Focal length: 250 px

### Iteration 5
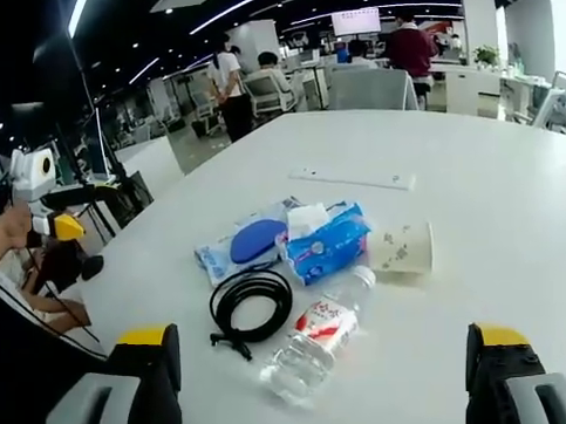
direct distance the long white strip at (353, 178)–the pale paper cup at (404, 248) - 29.5 cm

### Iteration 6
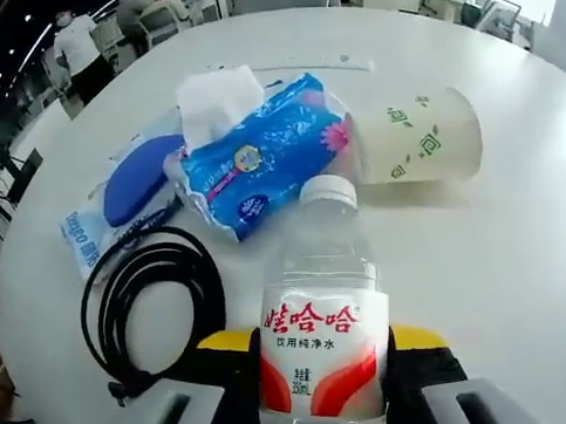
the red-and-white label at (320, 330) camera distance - 7.7 cm

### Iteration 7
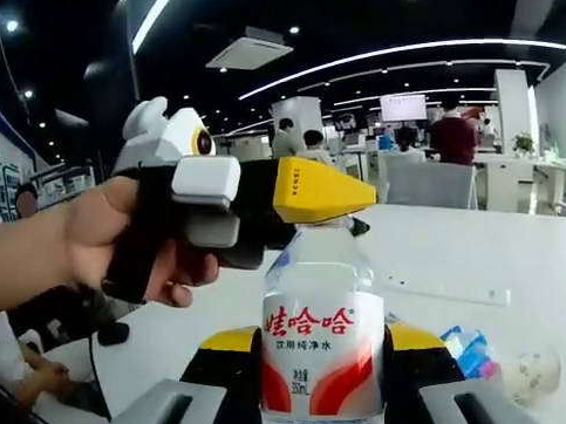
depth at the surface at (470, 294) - 37.6 cm
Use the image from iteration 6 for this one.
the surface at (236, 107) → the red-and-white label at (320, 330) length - 13.5 cm
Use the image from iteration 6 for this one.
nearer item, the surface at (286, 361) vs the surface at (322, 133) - the surface at (286, 361)

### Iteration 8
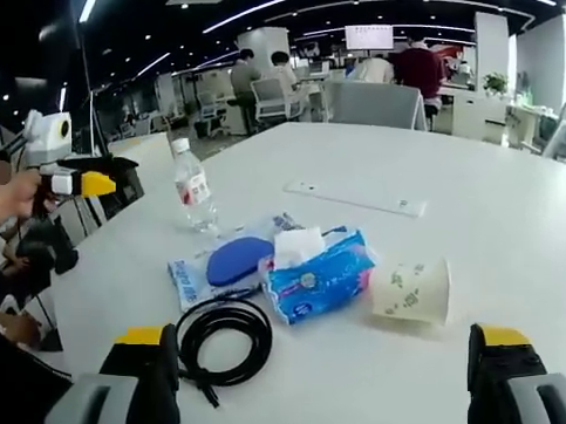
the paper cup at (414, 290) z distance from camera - 21.3 cm
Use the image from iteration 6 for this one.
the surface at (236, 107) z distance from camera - 14.8 cm
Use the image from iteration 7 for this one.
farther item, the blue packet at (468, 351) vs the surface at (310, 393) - the blue packet at (468, 351)
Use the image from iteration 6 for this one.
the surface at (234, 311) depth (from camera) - 14.5 cm
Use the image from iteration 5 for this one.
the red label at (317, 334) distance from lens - 22.2 cm
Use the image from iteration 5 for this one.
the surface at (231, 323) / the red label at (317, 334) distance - 15.3 cm
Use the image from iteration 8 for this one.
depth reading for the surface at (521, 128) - 183.1 cm
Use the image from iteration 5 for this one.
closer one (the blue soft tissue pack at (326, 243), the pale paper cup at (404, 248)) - the pale paper cup
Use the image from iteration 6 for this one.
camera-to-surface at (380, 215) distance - 16.5 cm
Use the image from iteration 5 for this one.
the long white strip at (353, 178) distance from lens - 54.5 cm
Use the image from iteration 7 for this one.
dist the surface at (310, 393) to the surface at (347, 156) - 421.2 cm
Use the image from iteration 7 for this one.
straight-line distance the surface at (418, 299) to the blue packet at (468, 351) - 21.0 cm
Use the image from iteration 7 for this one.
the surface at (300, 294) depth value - 9.3 cm
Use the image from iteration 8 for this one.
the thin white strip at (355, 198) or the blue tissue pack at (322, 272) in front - the blue tissue pack
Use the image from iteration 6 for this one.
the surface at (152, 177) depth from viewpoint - 21.2 cm
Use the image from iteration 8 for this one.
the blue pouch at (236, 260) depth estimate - 36.9 cm
